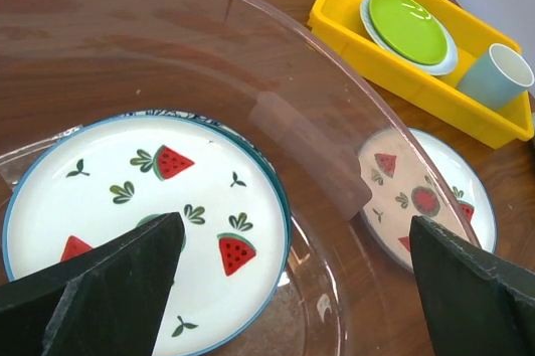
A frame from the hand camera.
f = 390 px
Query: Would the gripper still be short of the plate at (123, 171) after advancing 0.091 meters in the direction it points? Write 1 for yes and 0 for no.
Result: 1
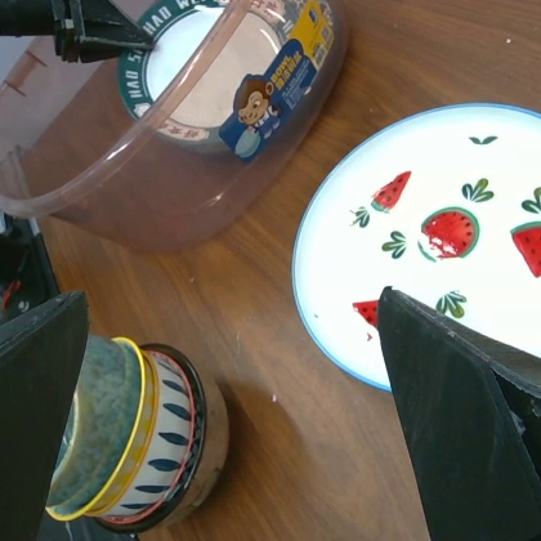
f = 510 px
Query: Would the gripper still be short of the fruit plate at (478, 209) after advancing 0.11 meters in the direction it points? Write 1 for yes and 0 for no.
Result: 1
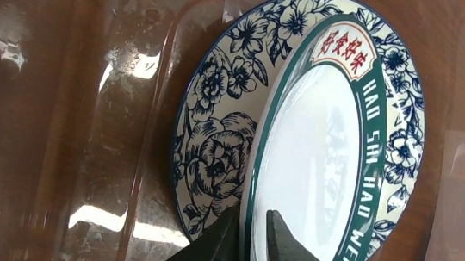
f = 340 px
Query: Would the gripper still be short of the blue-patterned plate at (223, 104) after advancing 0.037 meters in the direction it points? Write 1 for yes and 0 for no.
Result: 1
